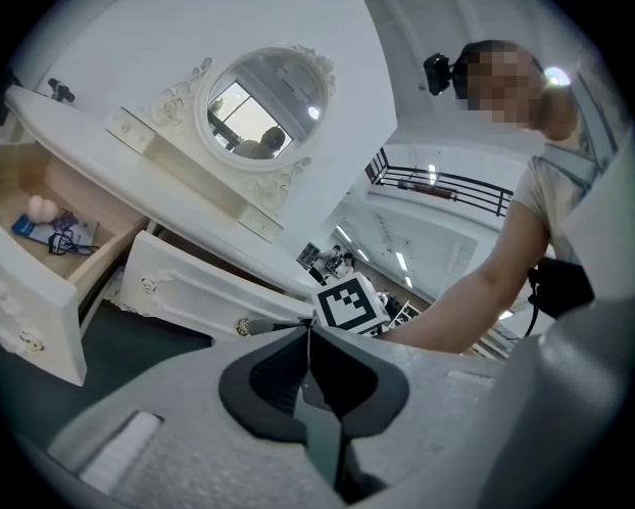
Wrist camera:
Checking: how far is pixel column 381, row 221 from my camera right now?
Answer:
11.7 ft.
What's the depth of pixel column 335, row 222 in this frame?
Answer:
13.6 ft.
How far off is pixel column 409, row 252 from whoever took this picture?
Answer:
12.5 ft.
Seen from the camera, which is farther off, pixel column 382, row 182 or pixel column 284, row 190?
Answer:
Pixel column 382, row 182.
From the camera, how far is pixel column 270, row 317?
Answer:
0.9 ft.
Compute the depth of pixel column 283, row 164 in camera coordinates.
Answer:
1.9 ft.
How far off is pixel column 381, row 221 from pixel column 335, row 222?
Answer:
4.0 ft.
